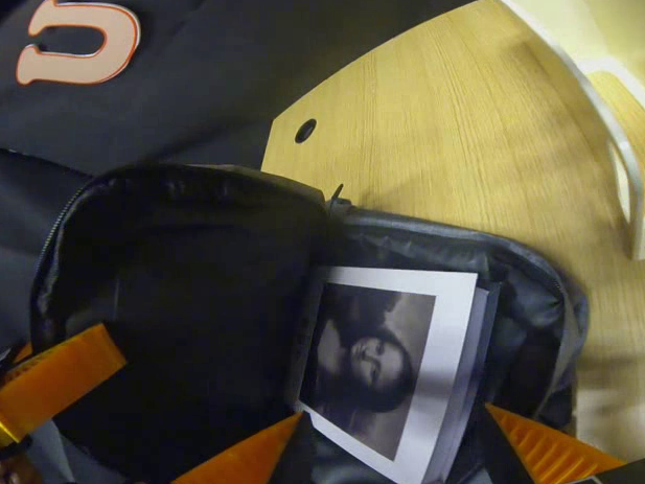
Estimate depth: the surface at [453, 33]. Looks like 15.1 in.
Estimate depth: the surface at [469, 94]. Looks like 13.0 in.
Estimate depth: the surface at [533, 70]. Looks like 10.6 in.
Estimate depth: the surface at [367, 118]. Looks like 18.2 in.
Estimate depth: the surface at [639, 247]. Looks like 5.8 in.
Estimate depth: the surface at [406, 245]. Looks like 11.6 in.
